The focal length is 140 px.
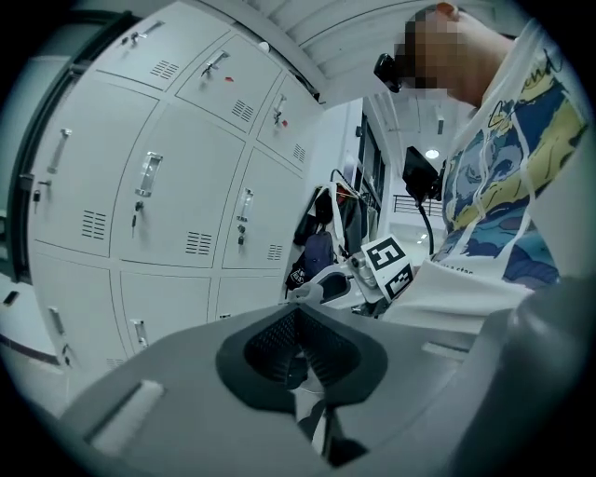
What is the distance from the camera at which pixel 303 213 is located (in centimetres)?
126.3

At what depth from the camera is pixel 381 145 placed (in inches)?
140.77

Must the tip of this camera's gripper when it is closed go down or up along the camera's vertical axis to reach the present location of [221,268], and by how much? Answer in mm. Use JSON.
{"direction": "down", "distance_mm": 43}

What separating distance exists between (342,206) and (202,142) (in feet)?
3.980

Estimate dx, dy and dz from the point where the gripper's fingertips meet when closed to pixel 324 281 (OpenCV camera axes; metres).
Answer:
(0.041, 0.030, 0.144)

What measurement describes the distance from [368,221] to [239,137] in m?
1.342

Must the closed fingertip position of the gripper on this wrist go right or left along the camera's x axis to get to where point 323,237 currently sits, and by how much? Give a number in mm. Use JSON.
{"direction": "right", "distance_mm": 176}

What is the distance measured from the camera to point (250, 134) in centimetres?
38.1

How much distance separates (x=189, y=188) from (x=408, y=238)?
5390mm

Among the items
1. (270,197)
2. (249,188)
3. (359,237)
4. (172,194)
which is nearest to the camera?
(172,194)

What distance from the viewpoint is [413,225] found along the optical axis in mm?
3656

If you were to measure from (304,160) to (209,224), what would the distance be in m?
0.477

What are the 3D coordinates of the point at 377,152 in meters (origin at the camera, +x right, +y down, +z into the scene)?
(2.495, -2.686, 3.684)

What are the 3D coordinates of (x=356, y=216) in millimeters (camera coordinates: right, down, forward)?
(545, -197, 1259)

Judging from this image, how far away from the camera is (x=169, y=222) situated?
10.76 inches

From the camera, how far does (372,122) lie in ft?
9.957

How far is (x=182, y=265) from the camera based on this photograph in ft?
1.025

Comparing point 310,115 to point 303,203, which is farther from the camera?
point 303,203

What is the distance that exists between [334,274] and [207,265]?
351 millimetres

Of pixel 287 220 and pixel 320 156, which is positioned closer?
pixel 287 220

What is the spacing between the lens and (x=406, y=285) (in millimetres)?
180

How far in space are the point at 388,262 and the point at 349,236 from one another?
1088 millimetres

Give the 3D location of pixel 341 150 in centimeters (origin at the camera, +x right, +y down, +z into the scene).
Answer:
(57.1, -115.9, 165.2)

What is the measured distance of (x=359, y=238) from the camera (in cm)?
123.7

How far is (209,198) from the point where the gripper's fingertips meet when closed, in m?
0.373

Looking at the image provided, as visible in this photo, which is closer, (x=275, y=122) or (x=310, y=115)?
(x=275, y=122)

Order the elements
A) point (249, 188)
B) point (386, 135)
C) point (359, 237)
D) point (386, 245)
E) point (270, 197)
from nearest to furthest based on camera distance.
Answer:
point (386, 245) < point (249, 188) < point (270, 197) < point (359, 237) < point (386, 135)
